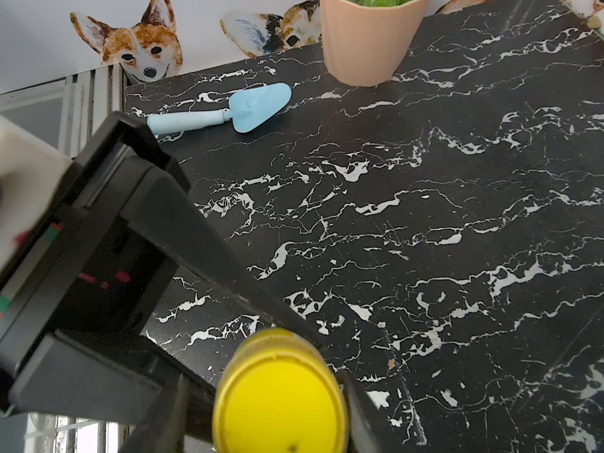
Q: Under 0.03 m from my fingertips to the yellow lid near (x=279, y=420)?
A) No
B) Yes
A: B)
